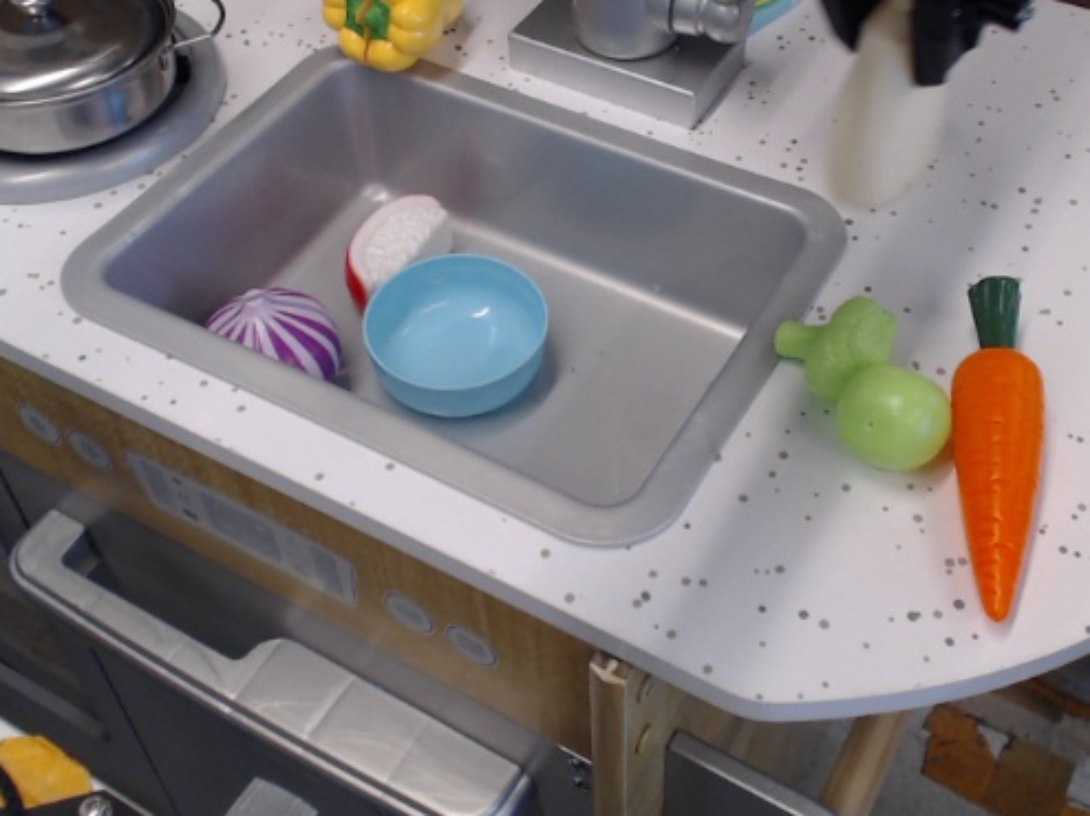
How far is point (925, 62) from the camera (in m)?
0.473
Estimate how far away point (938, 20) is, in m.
0.447
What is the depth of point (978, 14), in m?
0.446
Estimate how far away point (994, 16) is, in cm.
44.2
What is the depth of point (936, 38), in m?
0.456
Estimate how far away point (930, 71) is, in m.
0.475
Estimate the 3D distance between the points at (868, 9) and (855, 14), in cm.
0.9
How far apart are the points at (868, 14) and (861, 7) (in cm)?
0.8
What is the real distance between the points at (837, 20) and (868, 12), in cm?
1.8
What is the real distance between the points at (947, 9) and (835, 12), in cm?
5.6
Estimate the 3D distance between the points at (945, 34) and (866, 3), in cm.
5.4
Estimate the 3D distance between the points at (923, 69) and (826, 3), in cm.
4.3
